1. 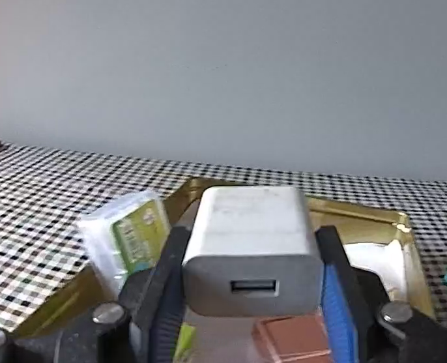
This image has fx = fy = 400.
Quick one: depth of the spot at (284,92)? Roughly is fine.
It's roughly 52cm from the lens.
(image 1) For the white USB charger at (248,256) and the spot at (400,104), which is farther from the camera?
The spot at (400,104).
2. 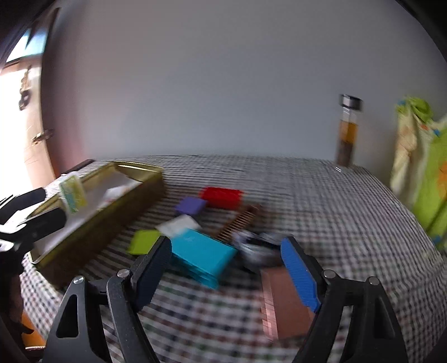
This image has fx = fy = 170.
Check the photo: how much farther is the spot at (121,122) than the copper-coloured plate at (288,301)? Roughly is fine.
41cm behind.
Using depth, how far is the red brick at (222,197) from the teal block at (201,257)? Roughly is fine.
That's roughly 13cm.
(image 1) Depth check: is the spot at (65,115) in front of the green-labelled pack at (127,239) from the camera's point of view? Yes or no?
No
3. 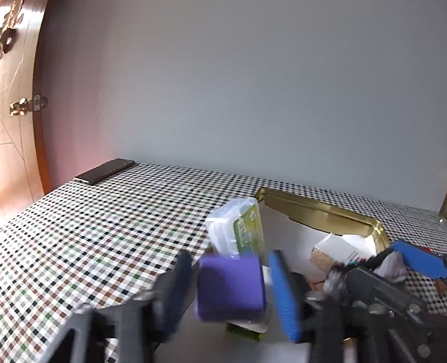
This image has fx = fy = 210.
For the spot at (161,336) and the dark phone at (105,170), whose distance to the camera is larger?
The dark phone at (105,170) is the farther one.
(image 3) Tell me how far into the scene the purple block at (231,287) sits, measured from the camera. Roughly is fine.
9cm or so.
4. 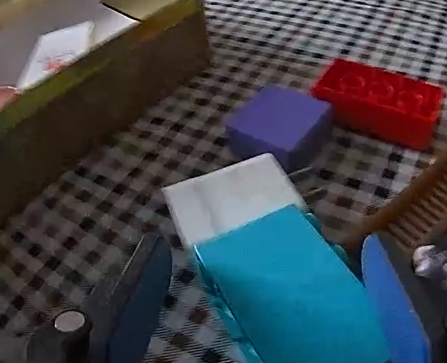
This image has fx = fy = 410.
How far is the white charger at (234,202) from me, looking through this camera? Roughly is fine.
Roughly 15cm from the viewpoint.
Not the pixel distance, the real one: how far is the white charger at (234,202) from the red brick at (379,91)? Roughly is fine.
10cm
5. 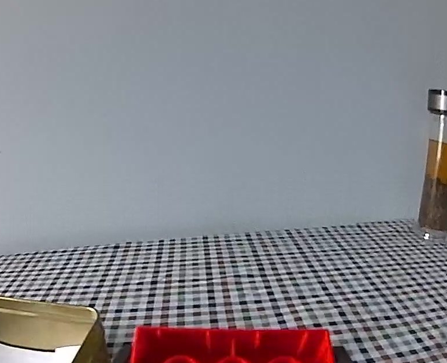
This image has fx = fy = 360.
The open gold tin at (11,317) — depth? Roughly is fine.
Its depth is about 21cm.
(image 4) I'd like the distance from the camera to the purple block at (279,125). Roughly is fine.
18cm, roughly.
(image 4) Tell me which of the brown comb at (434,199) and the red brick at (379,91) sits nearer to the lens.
The brown comb is in front.
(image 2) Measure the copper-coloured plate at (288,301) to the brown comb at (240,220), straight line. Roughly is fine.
roughly 13cm
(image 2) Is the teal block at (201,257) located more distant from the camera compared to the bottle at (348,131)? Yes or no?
No
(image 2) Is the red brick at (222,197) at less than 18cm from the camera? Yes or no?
No
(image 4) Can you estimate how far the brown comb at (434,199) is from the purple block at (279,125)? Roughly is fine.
Somewhere around 8cm.
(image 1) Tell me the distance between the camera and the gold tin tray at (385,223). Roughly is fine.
It's 32cm away.
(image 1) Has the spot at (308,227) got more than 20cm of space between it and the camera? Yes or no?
No
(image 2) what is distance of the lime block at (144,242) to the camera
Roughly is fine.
It's 17cm away.
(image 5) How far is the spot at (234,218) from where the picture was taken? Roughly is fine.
It's about 46cm away.
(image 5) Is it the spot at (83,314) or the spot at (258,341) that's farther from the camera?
The farther one is the spot at (83,314).
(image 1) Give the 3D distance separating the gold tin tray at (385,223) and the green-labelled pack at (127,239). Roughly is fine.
About 22cm apart.
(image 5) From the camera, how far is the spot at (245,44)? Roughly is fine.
The spot at (245,44) sits about 41cm away.
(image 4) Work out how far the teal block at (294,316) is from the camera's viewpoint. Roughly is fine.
11cm from the camera.
